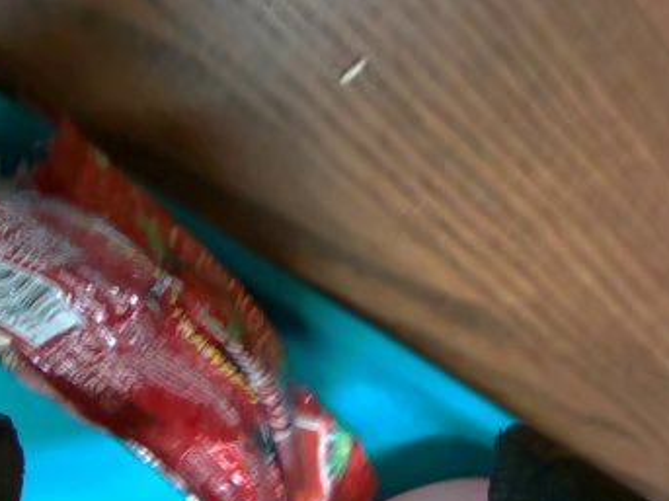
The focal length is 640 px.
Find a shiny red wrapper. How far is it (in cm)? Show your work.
Position in the image: (121, 359)
Endpoints: (78, 414), (201, 246)
Span in the image = √((201 − 78)² + (414 − 246)²) = 208 px
Real span ≈ 3.7 cm
Distance from the camera = focal length × real span ÷ span in the image = 640 × 3.7 ÷ 208 = 11.4 cm
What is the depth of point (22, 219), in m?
0.10
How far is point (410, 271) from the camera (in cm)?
15.5
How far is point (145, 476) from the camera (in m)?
0.16
